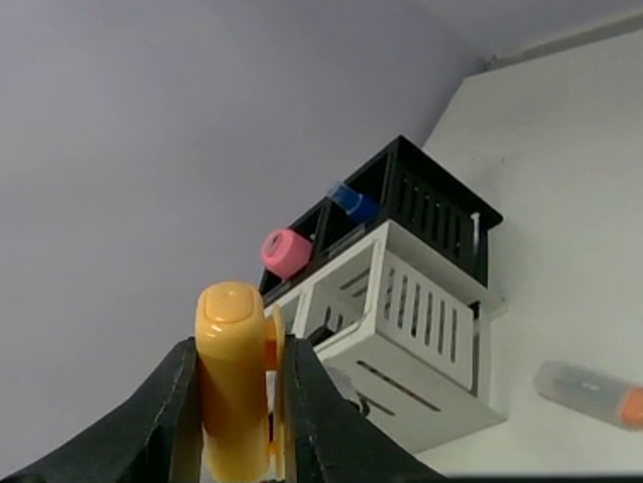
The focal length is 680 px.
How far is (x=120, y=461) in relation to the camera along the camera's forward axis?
3.12 inches

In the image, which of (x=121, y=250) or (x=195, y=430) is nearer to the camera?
(x=195, y=430)

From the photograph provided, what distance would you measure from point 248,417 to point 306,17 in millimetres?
772

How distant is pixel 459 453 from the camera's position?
49.5 cm

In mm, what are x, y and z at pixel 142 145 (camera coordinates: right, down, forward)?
(-201, -107, 748)

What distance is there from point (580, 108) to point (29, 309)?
591mm

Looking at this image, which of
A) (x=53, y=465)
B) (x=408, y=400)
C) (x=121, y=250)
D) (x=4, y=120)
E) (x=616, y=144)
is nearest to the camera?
(x=53, y=465)

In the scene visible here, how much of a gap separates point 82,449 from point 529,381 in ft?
1.458

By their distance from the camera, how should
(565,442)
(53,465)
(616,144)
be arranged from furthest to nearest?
(616,144) → (565,442) → (53,465)

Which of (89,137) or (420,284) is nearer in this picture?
(420,284)

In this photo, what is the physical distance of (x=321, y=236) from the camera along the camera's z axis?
0.592 m

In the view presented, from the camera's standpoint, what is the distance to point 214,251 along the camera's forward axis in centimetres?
78.7

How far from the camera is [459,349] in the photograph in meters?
0.500

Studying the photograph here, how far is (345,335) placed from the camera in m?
0.451

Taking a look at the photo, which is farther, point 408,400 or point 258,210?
point 258,210

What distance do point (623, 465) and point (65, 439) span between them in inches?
22.97

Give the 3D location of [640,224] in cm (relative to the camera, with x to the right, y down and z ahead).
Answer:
(22.2, -1.2, 48.8)

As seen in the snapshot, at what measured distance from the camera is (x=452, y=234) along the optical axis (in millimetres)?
580

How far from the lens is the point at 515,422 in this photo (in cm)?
47.0

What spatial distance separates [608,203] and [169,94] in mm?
471

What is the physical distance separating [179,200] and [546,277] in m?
0.416

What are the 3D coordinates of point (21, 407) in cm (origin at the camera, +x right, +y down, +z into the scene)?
(-33.2, 18.3, 71.4)

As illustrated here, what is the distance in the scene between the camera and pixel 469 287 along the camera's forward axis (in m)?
0.540
